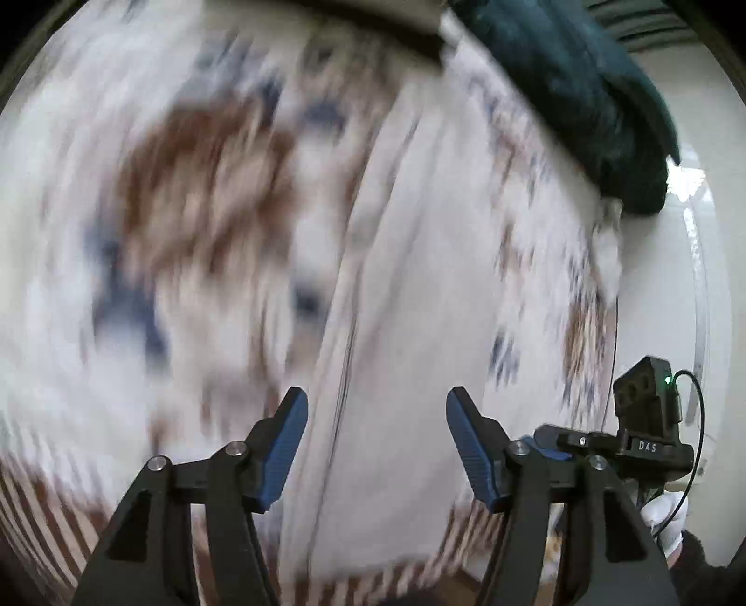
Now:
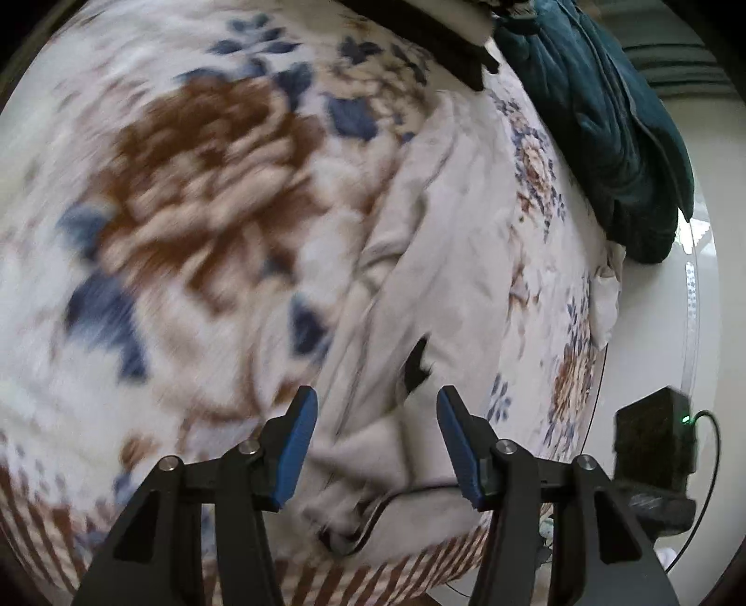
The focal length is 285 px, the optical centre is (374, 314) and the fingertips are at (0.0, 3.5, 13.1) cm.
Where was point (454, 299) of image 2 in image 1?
[439, 270]
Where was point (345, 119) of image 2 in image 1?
[320, 112]
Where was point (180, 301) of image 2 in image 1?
[192, 290]
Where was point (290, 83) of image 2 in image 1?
[266, 87]
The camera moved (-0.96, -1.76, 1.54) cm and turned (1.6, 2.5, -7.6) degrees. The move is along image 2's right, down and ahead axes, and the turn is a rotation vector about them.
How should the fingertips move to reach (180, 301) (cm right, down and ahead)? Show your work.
In image 1: (192, 290)
Lens distortion: too large to triangulate
Depth ≈ 12.1 cm
Right of the camera ≈ -10.0 cm
Down from the camera ≈ -0.7 cm
Offset = (right, down, depth) − fingertips = (-10.0, -0.7, 12.1) − (0.0, 3.5, 13.1) = (-10.0, -4.2, -1.0) cm
Between the fingers? no
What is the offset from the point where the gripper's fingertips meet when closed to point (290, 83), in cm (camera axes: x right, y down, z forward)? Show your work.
In image 1: (266, 87)
Lens distortion: too large to triangulate
Depth ≈ 14.3 cm
Right of the camera ≈ -5.9 cm
Down from the camera ≈ -16.1 cm
Offset = (right, down, depth) − fingertips = (-5.9, -16.1, 14.3) − (0.0, 3.5, 13.1) = (-5.9, -19.6, 1.2) cm
Between the fingers? no
